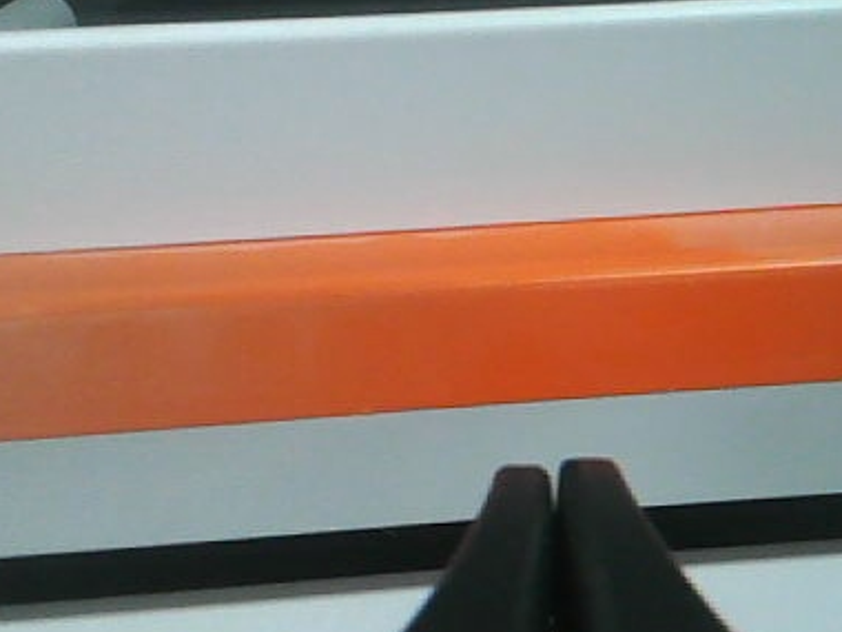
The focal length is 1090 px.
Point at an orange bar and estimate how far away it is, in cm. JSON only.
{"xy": [207, 333], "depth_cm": 16.9}
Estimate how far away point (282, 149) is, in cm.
18.1
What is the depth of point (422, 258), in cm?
17.7
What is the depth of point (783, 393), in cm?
20.1
